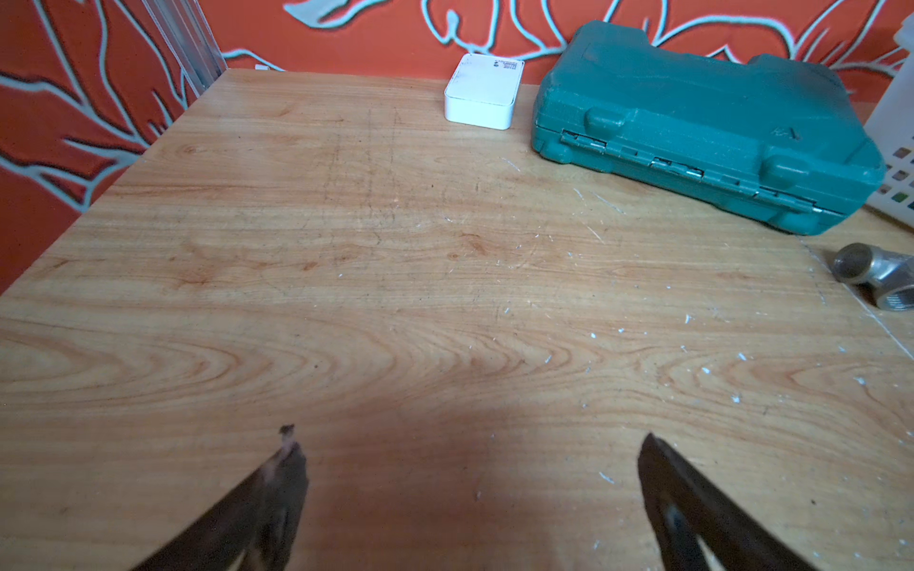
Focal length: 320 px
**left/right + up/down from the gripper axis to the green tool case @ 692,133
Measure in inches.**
Right 6.6 inches and up 2.7 inches.

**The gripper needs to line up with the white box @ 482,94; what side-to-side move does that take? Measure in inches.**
Right 0.8 inches.

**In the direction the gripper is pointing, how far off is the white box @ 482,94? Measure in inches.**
11.5 inches.

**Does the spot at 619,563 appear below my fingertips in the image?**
Yes.

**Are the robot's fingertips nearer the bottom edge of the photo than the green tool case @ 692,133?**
Yes.

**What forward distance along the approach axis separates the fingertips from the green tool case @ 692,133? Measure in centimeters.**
18.9 centimeters.

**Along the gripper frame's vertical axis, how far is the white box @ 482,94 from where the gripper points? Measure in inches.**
Up 3.7 inches.

